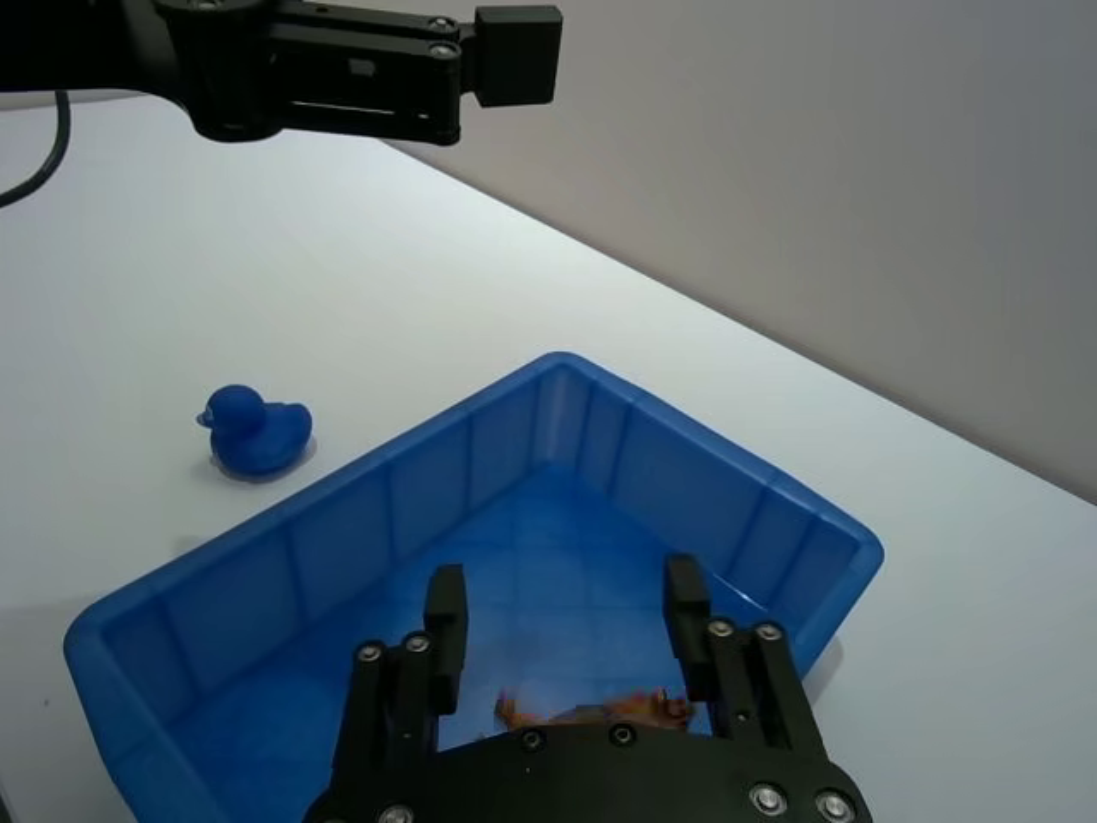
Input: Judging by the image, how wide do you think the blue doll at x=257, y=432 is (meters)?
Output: around 0.056 meters
